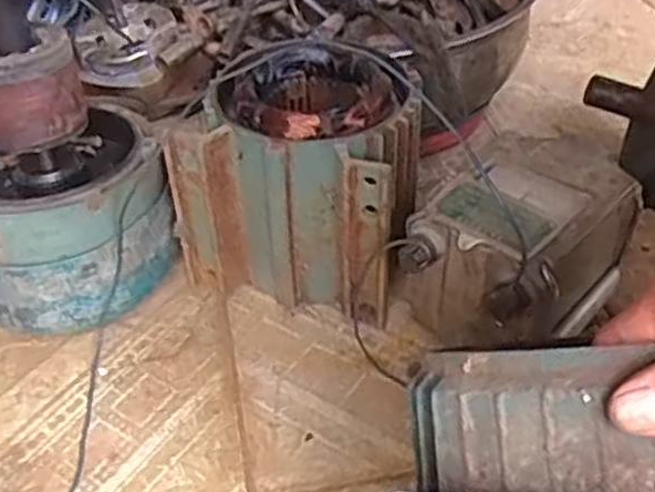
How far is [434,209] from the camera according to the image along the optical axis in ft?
1.724

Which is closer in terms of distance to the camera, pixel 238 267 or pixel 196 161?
pixel 196 161

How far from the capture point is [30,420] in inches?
22.81

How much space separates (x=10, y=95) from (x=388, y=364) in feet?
1.103

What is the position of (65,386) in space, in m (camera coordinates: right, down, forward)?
(-0.199, 0.107, 0.604)

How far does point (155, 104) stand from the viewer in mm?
853

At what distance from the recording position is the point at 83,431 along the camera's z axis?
573 mm

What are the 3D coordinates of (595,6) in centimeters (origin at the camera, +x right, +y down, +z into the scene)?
(35.0, -31.2, 105.3)

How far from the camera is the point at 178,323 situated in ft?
2.135

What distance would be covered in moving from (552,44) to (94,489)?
0.736 m

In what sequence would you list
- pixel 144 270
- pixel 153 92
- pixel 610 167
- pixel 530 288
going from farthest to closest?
pixel 153 92, pixel 144 270, pixel 610 167, pixel 530 288

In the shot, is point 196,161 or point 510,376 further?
point 196,161

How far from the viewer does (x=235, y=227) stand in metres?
0.627

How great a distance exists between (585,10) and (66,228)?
29.97 inches

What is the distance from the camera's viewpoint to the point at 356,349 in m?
0.620

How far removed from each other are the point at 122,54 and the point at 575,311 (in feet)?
1.740

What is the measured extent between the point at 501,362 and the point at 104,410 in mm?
375

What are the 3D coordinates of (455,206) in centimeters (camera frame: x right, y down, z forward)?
(8.3, -2.5, 52.2)

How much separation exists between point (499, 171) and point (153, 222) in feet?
0.868

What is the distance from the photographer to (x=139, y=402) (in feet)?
1.938

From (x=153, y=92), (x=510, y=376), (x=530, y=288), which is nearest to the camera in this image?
(x=510, y=376)

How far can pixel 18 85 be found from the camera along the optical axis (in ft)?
1.803

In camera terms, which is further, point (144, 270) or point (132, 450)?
point (144, 270)
